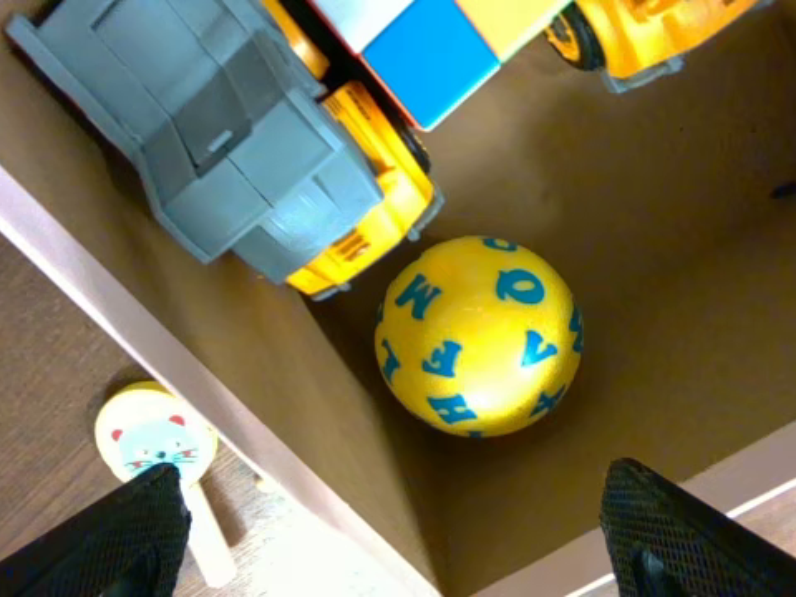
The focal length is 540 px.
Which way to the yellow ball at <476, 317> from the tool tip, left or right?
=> Right
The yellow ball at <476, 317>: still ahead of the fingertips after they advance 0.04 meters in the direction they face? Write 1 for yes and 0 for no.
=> 1
